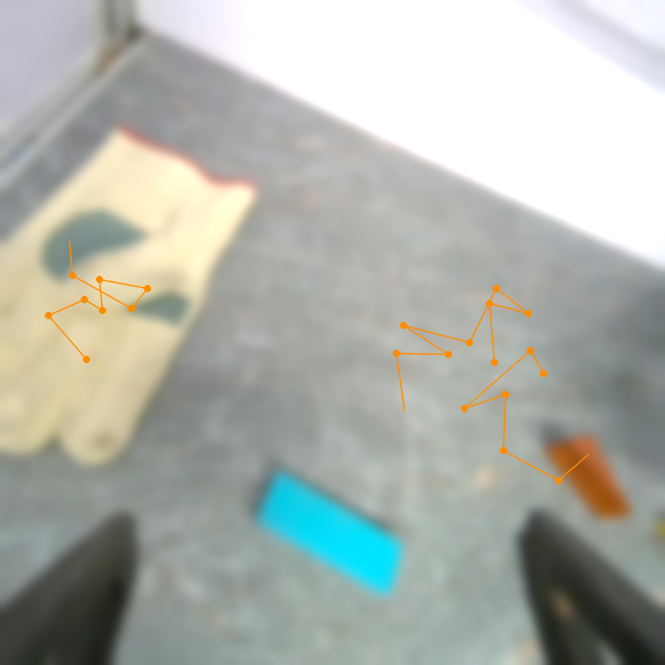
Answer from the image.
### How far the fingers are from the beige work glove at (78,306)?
Close to 23.8cm.

